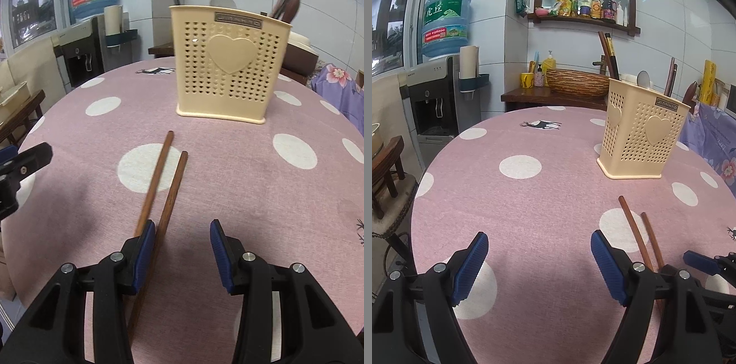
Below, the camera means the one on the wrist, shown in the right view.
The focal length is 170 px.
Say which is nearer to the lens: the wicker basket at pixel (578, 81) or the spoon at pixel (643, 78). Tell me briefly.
That's the spoon.
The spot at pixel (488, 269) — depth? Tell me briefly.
Maybe 14 centimeters.
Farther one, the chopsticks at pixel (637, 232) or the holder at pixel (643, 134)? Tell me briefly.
My answer is the holder.
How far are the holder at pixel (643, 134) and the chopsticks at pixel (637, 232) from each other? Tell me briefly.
Around 14 centimeters, point to point.
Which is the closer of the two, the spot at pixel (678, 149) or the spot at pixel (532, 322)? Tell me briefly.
The spot at pixel (532, 322) is nearer.
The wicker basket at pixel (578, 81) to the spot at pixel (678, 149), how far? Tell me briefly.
About 54 centimeters.
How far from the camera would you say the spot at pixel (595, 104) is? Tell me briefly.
Roughly 74 centimeters.
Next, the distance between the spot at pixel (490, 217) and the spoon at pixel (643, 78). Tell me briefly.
Estimated: 31 centimeters.
